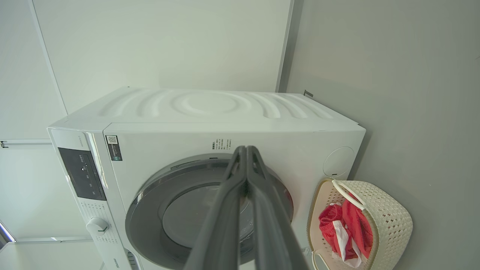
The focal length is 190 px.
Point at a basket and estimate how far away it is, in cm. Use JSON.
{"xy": [387, 216], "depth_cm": 33.1}
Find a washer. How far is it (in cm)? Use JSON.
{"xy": [147, 143], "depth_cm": 35.3}
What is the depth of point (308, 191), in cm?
46.5
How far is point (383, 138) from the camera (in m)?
0.413
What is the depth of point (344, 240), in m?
0.402
